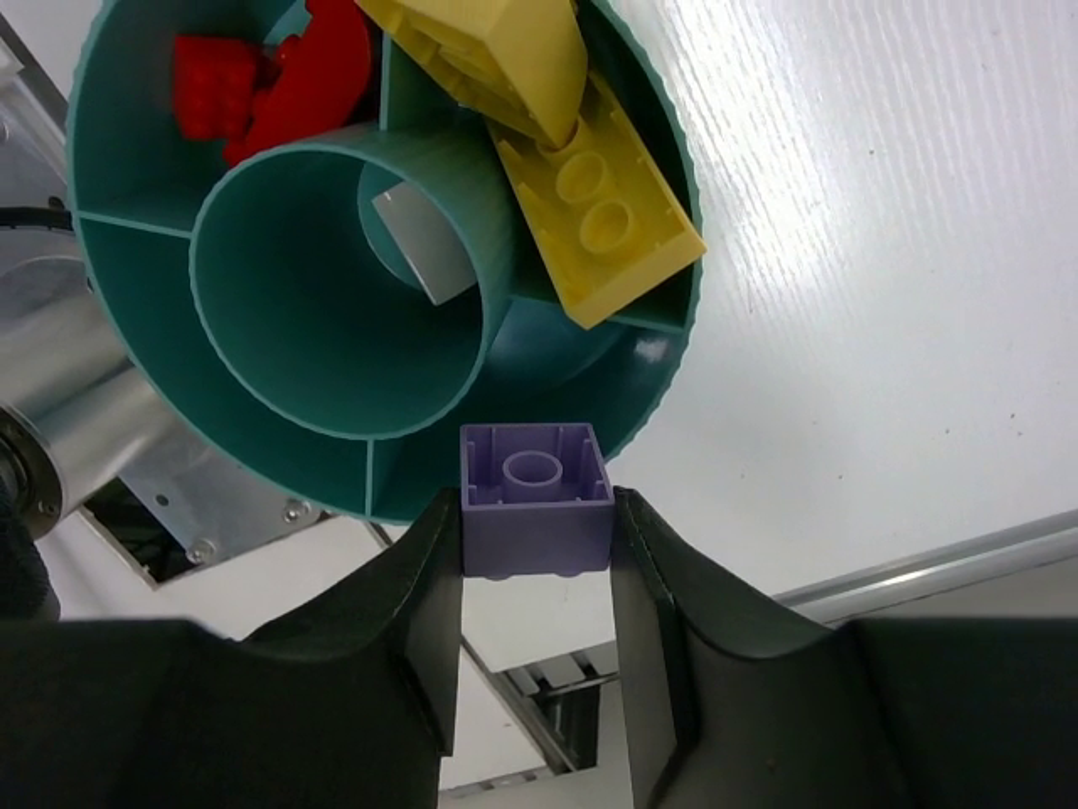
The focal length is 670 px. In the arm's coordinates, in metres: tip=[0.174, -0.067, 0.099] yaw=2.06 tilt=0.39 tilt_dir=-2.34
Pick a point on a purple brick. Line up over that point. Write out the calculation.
Purple brick: at (536, 496)
Where the gripper would land: (538, 509)
Error right in the picture ≈ 0.000 m
Error up in the picture ≈ 0.009 m
Picture right, in the arm's axes = (cos(yaw), sin(yaw)) = (cos(2.06), sin(2.06)) = (-0.470, 0.883)
Picture up, in the arm's axes = (-sin(yaw), cos(yaw)) = (-0.883, -0.470)
Move = error right * picture right + error up * picture up = 0.000 * (-0.470, 0.883) + 0.009 * (-0.883, -0.470) = (-0.008, -0.004) m
New position = tip + move = (0.174, -0.067) + (-0.008, -0.004) = (0.166, -0.071) m
Length of the move = sqrt((-0.008)^2 + (-0.004)^2) = 0.009 m
Lined up before moving (within 0.02 m)? 0.009 < 0.02, so yes
